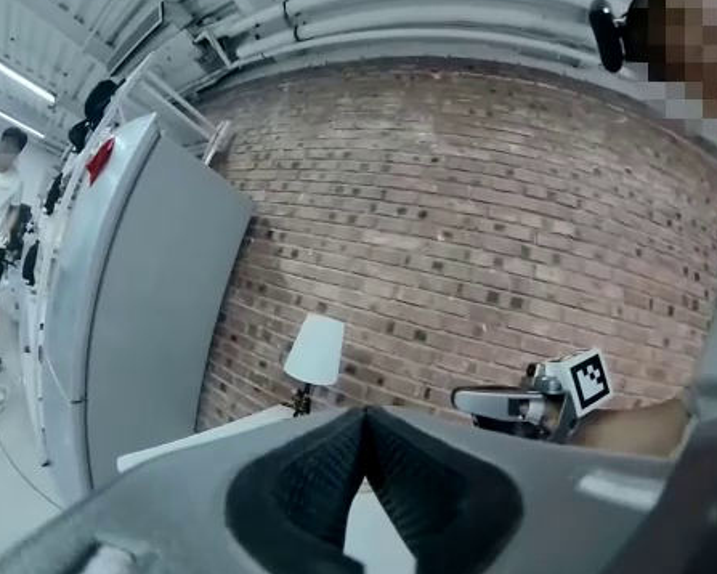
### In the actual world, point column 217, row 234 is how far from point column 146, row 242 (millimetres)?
280 millimetres.

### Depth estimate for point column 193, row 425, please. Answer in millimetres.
891 millimetres.

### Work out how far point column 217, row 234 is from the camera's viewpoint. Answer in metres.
0.850 metres.

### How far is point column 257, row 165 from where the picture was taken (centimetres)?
114.2 centimetres.

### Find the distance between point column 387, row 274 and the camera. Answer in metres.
0.833 metres.

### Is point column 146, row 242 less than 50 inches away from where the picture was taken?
Yes.

